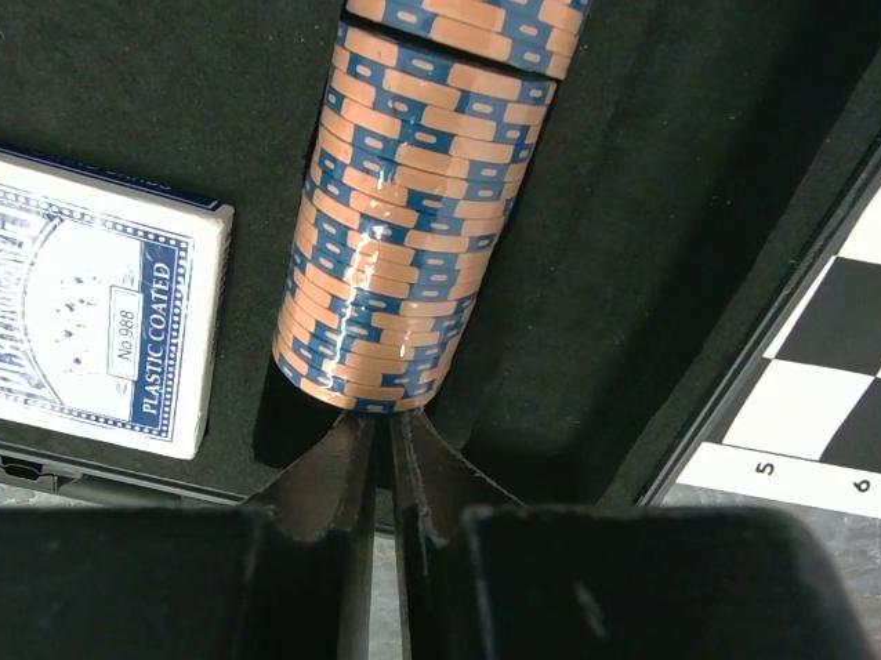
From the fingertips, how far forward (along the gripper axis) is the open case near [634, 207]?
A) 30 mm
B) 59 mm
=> A) 30 mm
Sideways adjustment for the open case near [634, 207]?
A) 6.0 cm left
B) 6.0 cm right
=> B) 6.0 cm right
